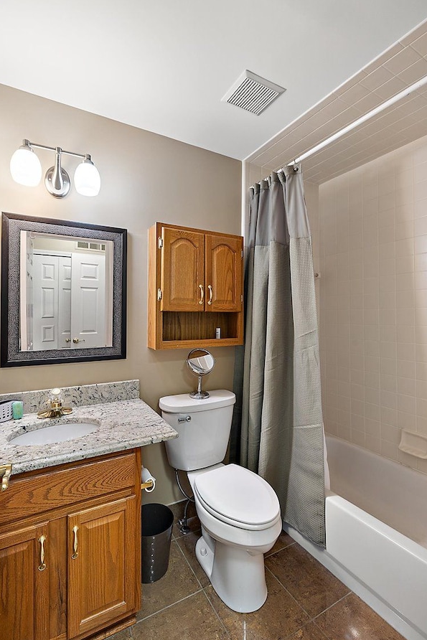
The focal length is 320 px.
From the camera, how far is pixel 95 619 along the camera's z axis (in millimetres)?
1251

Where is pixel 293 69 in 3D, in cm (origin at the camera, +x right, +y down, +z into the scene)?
(35, -110, 138)

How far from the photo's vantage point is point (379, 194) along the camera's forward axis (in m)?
2.21

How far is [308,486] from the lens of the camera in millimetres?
1753

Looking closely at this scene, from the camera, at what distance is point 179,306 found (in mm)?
1805

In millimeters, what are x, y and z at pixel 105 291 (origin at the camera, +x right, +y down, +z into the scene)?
(-581, -153, 1709)

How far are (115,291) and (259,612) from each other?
1624 mm

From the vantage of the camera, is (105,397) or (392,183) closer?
(105,397)

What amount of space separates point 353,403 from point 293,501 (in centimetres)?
92

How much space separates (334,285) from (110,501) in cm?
214

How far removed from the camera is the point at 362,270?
2.36 meters

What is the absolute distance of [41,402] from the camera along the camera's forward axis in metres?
1.54

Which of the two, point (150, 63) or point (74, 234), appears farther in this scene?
point (74, 234)

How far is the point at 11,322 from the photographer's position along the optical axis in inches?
58.3

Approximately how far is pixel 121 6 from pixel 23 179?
778mm

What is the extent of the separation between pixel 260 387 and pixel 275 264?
0.75 m

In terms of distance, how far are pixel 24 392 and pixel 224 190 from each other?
167cm

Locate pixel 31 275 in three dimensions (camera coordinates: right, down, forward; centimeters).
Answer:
(-87, -21, 153)

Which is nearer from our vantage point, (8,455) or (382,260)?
(8,455)

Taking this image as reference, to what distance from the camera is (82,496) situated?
120cm

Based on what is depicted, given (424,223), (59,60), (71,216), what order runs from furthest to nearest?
1. (424,223)
2. (71,216)
3. (59,60)

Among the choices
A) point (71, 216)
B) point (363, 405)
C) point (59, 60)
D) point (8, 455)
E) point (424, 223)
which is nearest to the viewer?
point (8, 455)

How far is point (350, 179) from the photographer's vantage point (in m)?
2.41
